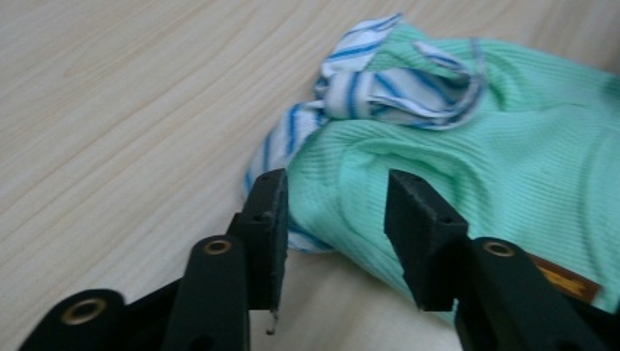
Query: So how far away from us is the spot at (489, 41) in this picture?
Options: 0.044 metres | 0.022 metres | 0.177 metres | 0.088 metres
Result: 0.177 metres
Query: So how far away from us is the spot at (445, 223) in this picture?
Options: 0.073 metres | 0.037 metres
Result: 0.073 metres
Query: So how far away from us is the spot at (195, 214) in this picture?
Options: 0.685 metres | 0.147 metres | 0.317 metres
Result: 0.147 metres
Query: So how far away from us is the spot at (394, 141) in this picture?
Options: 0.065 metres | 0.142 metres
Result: 0.142 metres
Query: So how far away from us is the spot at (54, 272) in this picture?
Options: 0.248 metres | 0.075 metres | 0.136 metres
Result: 0.136 metres
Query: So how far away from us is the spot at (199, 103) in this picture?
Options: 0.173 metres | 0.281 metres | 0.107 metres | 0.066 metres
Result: 0.173 metres
